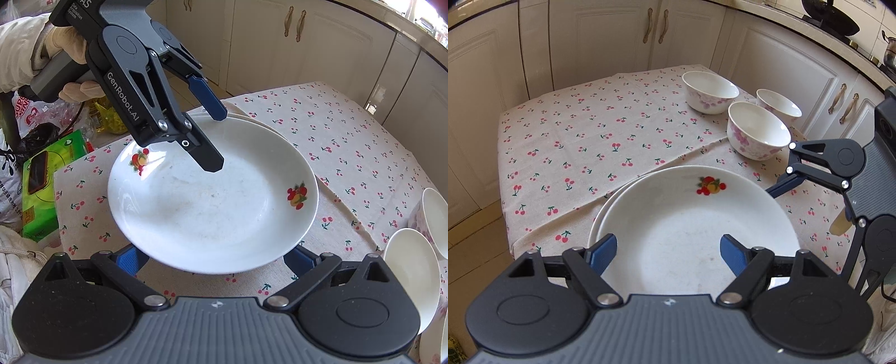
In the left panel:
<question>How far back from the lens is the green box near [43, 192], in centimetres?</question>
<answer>About 44.9 centimetres.</answer>
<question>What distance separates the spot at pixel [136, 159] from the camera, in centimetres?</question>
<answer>Its depth is about 16.3 centimetres.</answer>
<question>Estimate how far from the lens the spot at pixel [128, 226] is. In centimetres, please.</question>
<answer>Close to 12.3 centimetres.</answer>
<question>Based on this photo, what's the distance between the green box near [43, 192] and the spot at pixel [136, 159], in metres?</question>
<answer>Around 0.522 metres, point to point.</answer>
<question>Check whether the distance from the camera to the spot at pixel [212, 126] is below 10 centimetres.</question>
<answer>nope</answer>
